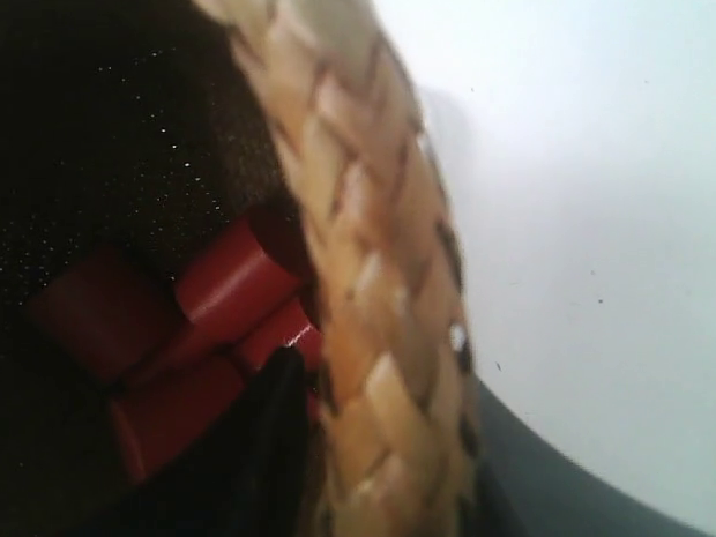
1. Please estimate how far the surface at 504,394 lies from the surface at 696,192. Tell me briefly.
roughly 17.6 centimeters
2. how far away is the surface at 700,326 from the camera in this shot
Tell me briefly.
Roughly 36.0 centimeters.
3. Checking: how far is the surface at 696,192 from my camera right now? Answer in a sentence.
Its depth is about 36.0 centimeters.
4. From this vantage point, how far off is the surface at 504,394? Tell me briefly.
Depth: 35.8 centimeters.
